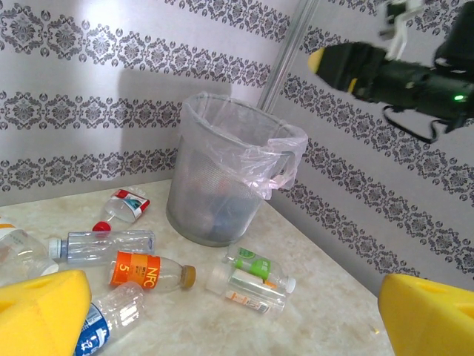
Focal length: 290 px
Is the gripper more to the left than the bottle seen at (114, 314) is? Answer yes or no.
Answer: No.
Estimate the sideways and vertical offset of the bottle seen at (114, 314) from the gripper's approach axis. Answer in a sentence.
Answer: In the tool frame, pointing the fingers straight at the bottle seen at (114, 314) calls for a shift of 17.4 cm left and 28.9 cm down.
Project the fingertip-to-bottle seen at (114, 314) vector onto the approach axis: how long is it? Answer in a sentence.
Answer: Along the tool axis, the bottle seen at (114, 314) sits beyond the tool tip by 22.2 cm.
